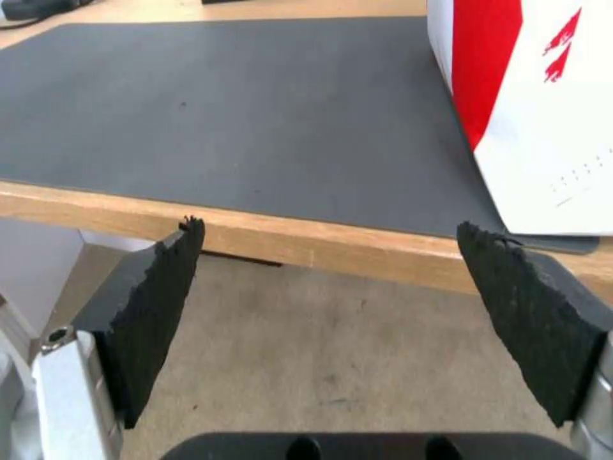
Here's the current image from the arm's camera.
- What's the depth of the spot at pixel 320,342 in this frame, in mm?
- 1041 millimetres
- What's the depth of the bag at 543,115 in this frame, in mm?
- 185 millimetres
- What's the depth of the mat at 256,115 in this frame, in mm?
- 355 millimetres
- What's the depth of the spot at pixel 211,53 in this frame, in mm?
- 482 millimetres
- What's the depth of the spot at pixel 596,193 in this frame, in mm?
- 200 millimetres
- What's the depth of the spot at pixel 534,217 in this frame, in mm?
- 218 millimetres
